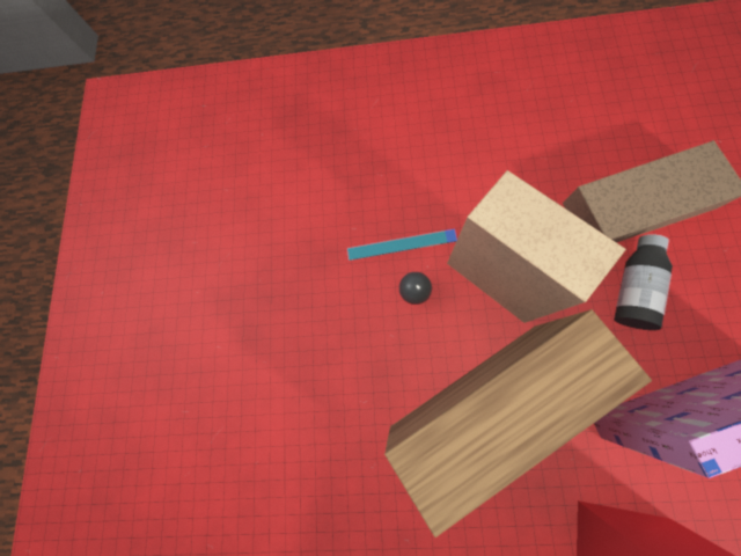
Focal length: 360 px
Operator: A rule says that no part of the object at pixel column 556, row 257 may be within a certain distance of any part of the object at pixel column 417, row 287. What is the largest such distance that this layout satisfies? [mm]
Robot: roughly 36 millimeters
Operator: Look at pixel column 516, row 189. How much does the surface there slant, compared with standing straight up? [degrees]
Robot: roughly 90°
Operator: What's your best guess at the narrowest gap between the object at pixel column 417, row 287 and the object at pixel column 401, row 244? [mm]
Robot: roughly 40 millimeters
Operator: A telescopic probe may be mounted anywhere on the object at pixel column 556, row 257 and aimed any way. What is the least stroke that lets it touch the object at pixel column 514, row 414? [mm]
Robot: roughly 10 millimeters
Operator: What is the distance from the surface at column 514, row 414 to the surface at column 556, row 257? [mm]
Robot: roughly 140 millimeters
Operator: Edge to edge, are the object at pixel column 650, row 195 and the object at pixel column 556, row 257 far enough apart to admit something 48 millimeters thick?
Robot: yes
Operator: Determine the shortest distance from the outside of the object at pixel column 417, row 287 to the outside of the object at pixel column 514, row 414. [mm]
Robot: roughly 101 millimeters
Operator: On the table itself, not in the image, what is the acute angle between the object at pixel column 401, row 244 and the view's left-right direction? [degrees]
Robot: roughly 9°
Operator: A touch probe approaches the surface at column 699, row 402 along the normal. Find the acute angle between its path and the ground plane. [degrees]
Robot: roughly 0°
